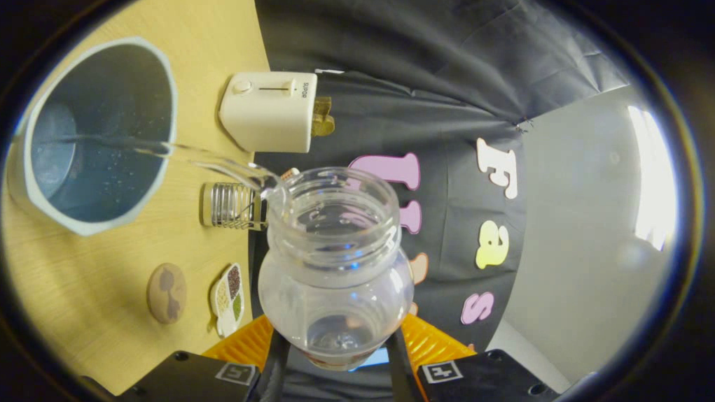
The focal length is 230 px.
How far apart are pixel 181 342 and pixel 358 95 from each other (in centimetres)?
105.5

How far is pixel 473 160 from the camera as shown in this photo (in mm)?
977

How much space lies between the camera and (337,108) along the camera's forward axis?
34.40 inches

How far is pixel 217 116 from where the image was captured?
0.323m

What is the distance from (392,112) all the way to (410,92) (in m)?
0.173

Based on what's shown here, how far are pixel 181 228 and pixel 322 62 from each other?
932mm

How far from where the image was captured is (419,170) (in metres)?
0.907

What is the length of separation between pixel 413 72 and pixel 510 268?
118.1 cm

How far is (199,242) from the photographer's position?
0.283m

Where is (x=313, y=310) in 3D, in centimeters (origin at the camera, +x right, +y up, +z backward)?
(-1.6, -4.8, -7.7)

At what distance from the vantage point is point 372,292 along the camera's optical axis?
0.080 meters

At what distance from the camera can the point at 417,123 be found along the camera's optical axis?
93.8 centimetres

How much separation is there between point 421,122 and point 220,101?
0.832 metres

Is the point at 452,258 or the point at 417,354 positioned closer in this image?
the point at 417,354

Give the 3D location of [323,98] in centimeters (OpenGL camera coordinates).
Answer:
(-6.7, 25.1, -44.0)

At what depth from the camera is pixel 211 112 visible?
11.72 inches

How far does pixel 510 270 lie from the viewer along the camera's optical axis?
95.9 centimetres

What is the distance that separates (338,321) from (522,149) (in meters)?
1.476

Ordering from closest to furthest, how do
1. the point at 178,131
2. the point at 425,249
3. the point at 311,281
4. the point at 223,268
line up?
the point at 311,281, the point at 178,131, the point at 223,268, the point at 425,249

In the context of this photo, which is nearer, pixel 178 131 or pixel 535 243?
pixel 178 131

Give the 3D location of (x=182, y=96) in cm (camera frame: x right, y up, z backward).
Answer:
(-21.5, 16.2, -19.7)

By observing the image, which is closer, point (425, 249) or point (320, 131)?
point (320, 131)

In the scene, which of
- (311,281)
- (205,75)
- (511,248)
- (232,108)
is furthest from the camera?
(511,248)
